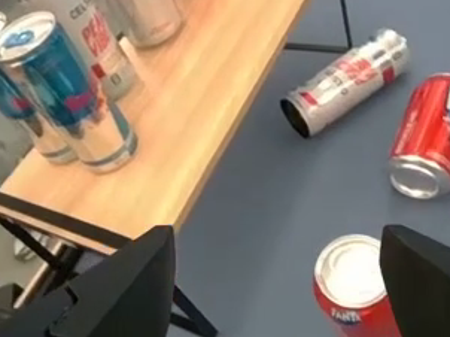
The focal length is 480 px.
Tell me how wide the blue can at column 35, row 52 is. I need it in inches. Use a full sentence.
Width-wise, the blue can at column 35, row 52 comes in at 1.5 in.
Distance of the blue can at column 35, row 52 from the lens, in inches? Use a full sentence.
Seen from the camera, the blue can at column 35, row 52 lies at a depth of 11.7 in.
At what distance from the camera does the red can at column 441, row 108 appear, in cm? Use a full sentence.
The red can at column 441, row 108 sits 44.5 cm from the camera.
